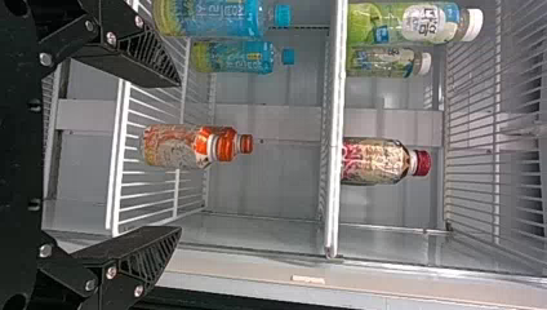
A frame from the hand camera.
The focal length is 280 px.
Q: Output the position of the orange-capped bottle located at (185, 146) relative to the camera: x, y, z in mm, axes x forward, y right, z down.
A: (397, -131, -10)
